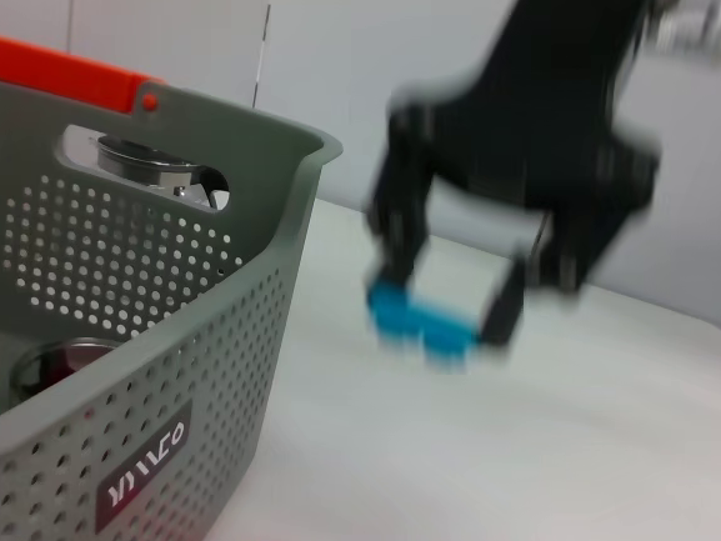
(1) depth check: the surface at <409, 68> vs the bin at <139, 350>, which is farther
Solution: the surface at <409, 68>
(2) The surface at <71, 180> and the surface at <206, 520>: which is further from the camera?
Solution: the surface at <71, 180>
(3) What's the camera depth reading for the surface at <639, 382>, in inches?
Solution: 26.1 inches
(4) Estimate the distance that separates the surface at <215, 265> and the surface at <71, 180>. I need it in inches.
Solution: 3.9 inches
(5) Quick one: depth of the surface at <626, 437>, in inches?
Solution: 22.4 inches
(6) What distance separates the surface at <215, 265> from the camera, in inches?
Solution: 17.5 inches
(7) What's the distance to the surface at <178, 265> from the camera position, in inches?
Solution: 17.8 inches
